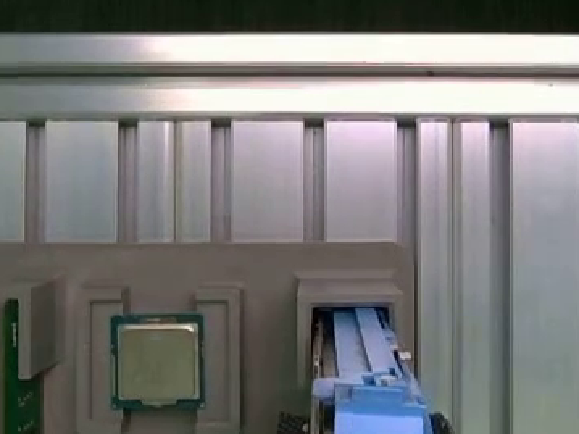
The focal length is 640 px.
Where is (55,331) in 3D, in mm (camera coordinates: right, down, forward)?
(-95, 46, 268)

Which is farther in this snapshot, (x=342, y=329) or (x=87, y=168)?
(x=87, y=168)

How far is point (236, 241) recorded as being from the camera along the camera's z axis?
10.77 inches

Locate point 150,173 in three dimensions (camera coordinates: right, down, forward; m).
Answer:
(-0.058, -0.019, 0.274)

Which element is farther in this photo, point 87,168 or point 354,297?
point 87,168

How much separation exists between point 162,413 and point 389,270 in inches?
4.36

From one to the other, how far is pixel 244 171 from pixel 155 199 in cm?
3.9

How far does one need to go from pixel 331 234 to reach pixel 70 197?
0.11 m

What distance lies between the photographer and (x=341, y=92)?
0.881ft

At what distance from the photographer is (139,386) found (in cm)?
25.9

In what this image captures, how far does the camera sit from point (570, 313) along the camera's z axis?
270 millimetres

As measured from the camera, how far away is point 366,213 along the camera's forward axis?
27.1cm

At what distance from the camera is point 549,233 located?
0.881 feet

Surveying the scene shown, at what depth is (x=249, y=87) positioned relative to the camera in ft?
0.89

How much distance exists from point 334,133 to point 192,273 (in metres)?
0.08

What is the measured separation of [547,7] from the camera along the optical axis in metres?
1.03

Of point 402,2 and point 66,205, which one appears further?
point 402,2

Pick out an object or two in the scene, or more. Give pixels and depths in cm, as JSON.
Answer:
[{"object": "disk", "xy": [370, 396], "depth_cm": 13.1}, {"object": "processor chip", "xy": [157, 360], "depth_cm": 25.8}, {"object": "fixture", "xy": [249, 275], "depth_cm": 26.6}]
